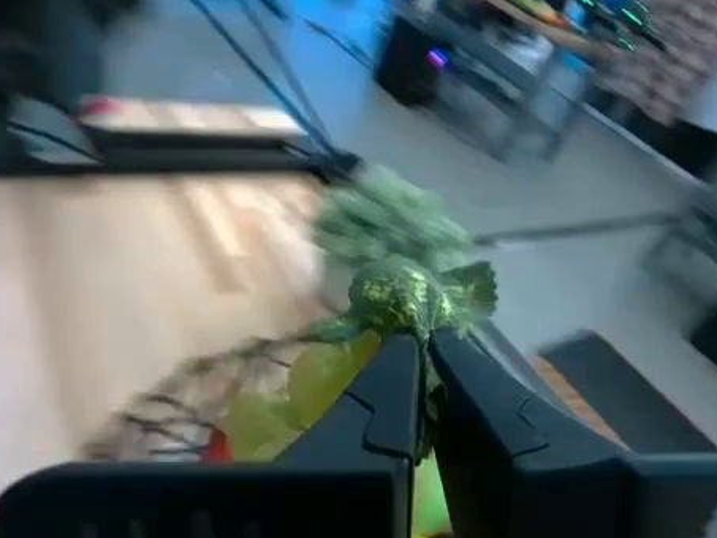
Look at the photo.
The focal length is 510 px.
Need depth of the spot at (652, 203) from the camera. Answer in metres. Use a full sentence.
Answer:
The estimated depth of the spot at (652, 203) from the camera is 3.740 metres.
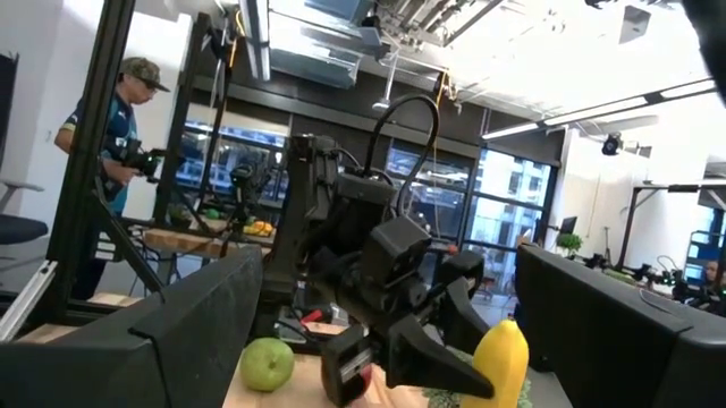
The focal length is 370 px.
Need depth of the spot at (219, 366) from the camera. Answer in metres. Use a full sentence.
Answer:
The estimated depth of the spot at (219, 366) from the camera is 0.081 metres.
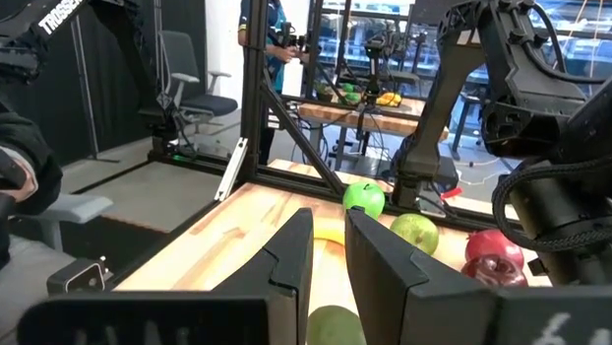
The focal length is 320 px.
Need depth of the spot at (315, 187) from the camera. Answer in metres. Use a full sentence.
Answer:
The estimated depth of the spot at (315, 187) from the camera is 0.734 metres.
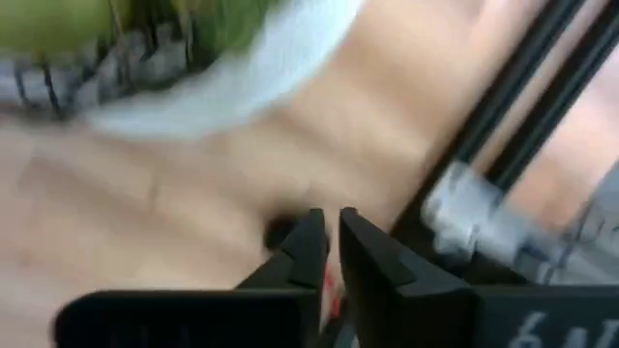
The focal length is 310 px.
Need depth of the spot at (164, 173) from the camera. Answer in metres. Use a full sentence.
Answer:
The estimated depth of the spot at (164, 173) from the camera is 0.265 metres.
